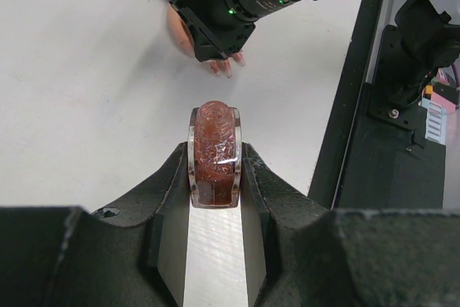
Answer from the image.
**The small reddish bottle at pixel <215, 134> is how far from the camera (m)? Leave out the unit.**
0.128

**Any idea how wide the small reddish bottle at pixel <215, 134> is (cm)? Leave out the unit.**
2.0

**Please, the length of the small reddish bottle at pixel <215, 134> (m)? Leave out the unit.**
0.045

